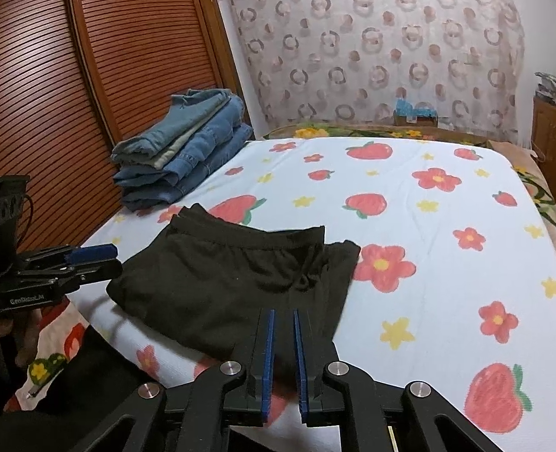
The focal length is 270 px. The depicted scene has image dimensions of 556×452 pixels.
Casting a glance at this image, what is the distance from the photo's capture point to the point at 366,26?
152.2 cm

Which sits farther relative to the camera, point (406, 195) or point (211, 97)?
point (211, 97)

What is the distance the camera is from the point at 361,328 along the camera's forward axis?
17.8 cm

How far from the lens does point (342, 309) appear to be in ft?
0.63

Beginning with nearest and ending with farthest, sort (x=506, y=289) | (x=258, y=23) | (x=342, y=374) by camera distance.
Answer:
(x=342, y=374)
(x=506, y=289)
(x=258, y=23)

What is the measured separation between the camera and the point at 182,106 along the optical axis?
508 millimetres

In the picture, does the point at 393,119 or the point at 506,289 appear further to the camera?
the point at 393,119

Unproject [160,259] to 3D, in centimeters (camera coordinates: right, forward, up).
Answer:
(-11.4, 24.2, -3.1)

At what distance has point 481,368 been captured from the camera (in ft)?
0.40

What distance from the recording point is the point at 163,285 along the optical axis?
212 mm

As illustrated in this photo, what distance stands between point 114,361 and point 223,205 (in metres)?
0.25

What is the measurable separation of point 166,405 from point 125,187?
0.49 meters

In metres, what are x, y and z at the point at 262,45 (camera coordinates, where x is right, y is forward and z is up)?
(-0.138, 1.949, 1.584)

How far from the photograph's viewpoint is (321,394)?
0.07 m

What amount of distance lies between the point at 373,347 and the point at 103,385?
0.853ft

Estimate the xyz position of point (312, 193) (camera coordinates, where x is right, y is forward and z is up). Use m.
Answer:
(0.044, 0.349, 0.042)

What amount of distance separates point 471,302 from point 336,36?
2186 millimetres

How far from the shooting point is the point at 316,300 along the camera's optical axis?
0.625ft

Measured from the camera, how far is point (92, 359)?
0.22 metres

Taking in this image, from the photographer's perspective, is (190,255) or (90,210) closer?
(190,255)

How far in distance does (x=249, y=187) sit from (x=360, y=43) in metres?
1.95

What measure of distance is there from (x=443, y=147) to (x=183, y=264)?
1.489 feet

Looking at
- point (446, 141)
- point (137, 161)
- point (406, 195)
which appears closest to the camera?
point (406, 195)
